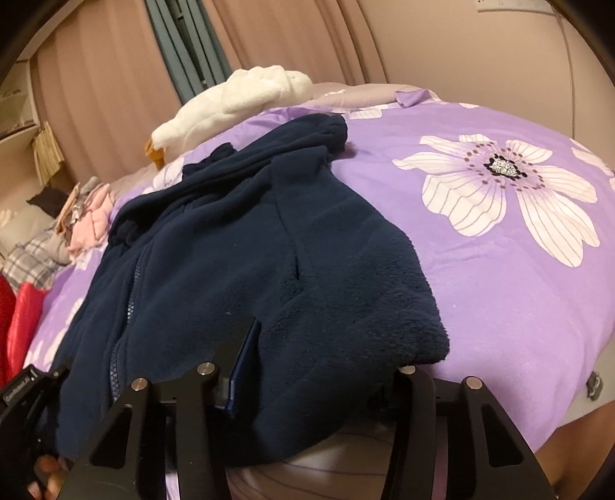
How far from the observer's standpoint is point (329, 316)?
0.298 ft

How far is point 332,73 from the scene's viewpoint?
40.94 inches

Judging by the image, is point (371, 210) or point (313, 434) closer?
point (313, 434)

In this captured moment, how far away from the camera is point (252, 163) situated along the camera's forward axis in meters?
0.24

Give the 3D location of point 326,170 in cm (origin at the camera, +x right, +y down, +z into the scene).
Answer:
(2.0, -9.0, 21.6)

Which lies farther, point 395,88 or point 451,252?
point 395,88

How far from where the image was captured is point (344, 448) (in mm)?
67

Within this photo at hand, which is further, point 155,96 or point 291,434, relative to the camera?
point 155,96

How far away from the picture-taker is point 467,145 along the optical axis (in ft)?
0.62

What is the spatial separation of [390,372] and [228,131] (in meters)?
0.65

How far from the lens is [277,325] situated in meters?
0.10

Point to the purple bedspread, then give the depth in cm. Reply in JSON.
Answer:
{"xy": [499, 288], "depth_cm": 8.8}

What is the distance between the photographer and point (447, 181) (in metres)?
0.16

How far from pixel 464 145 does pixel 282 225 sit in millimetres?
215

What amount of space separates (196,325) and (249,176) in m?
0.18

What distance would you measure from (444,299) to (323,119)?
27.3 centimetres

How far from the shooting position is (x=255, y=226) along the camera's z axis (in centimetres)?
17.4

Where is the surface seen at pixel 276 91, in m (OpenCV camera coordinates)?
(-0.077, -0.464, 0.512)
